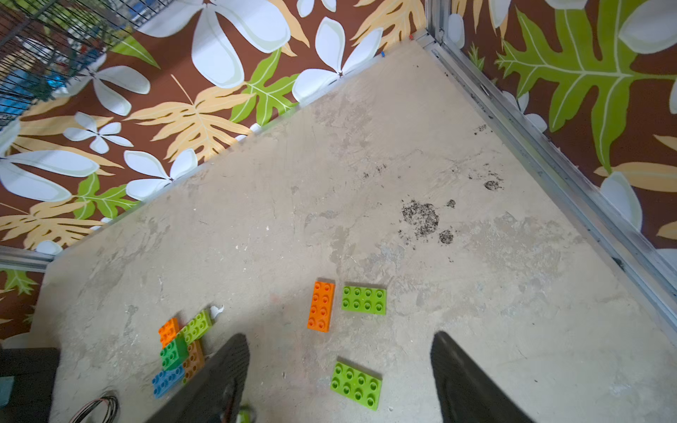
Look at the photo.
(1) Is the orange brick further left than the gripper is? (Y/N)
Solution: Y.
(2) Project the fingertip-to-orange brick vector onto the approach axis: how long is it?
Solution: For the fingertips to be even with the orange brick, the arm must advance 19.4 cm.
